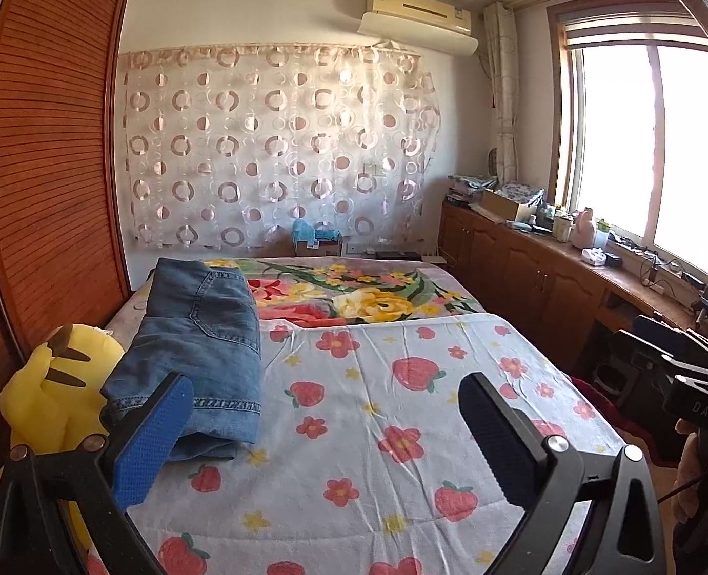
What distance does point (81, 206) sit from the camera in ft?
2.380

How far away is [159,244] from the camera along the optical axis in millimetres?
1872

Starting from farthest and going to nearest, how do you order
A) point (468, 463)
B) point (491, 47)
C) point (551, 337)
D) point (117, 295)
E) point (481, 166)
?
point (481, 166)
point (491, 47)
point (551, 337)
point (117, 295)
point (468, 463)

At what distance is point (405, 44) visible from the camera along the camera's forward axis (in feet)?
5.574

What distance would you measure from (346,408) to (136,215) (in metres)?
2.106

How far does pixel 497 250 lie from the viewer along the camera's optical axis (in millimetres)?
1737

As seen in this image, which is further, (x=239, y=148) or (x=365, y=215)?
(x=365, y=215)

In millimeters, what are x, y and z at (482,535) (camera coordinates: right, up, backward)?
(127, -230, -211)

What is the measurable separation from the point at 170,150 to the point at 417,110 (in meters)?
1.667

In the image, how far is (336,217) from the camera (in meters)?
2.120

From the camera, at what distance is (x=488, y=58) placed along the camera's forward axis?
170.2cm

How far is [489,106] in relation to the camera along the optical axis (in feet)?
6.595

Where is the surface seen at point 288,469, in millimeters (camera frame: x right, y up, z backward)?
(-62, -185, -279)

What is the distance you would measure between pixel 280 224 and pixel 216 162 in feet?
1.977

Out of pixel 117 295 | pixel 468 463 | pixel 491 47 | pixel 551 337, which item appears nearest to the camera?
pixel 468 463

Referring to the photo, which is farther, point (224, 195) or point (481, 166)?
point (481, 166)

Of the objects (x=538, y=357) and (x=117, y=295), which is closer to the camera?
(x=538, y=357)

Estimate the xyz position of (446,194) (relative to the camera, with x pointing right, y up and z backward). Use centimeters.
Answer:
(69.8, 68.9, -223.1)

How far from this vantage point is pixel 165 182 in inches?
67.70

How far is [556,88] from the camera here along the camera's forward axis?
140.0cm

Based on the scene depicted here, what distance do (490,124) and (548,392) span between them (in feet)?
7.633

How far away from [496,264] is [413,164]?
887 millimetres

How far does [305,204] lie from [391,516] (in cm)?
199.1
